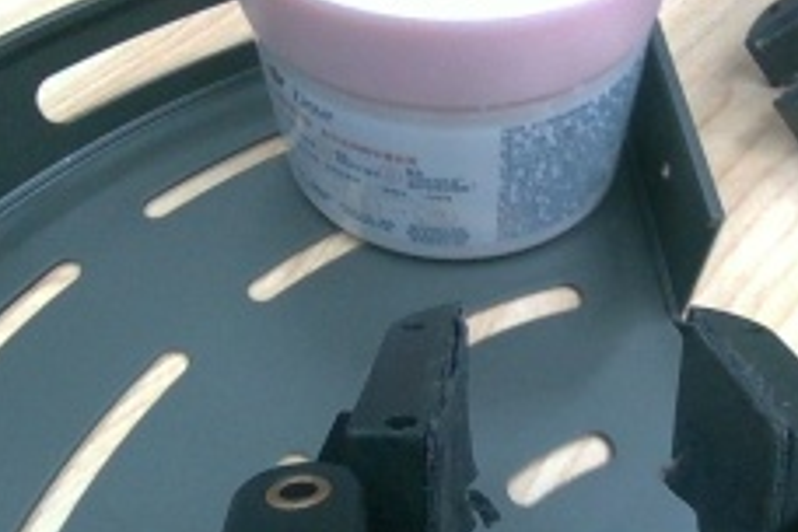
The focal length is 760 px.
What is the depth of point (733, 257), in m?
0.200
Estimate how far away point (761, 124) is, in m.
0.228
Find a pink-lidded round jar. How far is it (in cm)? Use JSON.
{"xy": [456, 36], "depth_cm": 13.6}
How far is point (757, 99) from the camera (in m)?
0.234
